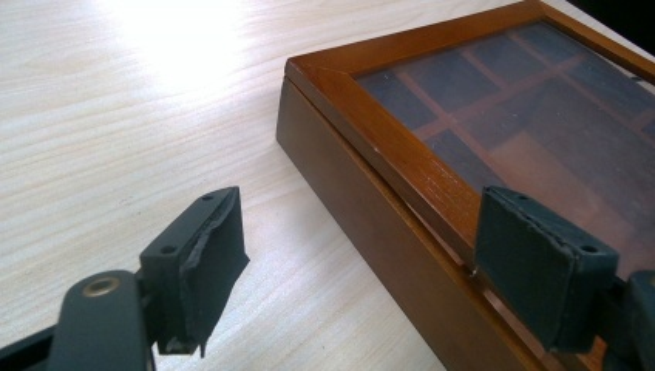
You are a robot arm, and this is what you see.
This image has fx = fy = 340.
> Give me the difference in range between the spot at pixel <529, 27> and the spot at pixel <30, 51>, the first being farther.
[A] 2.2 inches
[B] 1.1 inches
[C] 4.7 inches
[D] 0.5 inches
[A] 2.2 inches
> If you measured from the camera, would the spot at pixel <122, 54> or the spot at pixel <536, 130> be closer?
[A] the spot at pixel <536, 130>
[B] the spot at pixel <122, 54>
[A] the spot at pixel <536, 130>
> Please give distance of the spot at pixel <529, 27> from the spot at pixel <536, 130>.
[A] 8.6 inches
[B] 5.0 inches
[B] 5.0 inches
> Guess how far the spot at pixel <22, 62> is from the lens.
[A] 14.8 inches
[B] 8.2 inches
[B] 8.2 inches
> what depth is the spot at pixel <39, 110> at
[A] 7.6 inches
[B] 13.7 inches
[A] 7.6 inches
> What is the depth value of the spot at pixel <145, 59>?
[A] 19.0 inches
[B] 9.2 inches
[B] 9.2 inches
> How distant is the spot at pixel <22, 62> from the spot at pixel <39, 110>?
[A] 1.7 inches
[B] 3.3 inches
[A] 1.7 inches
